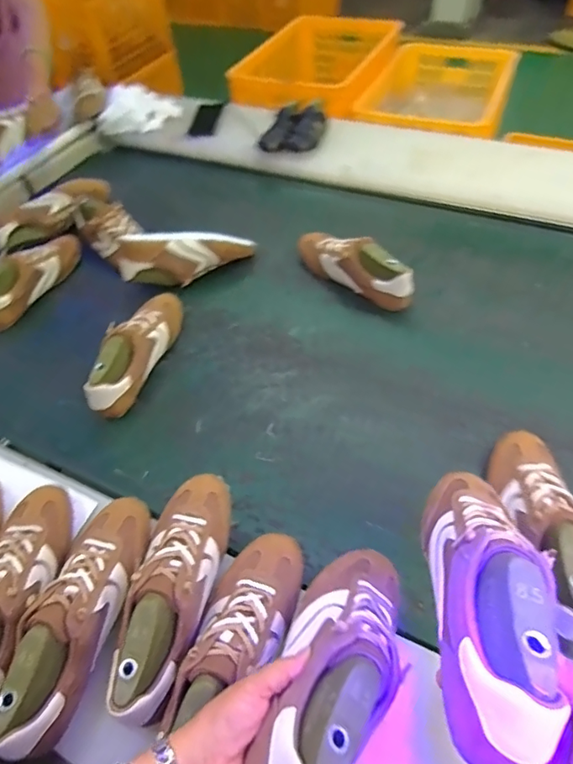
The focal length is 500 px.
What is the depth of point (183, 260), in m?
0.916
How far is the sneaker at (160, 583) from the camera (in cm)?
53.2
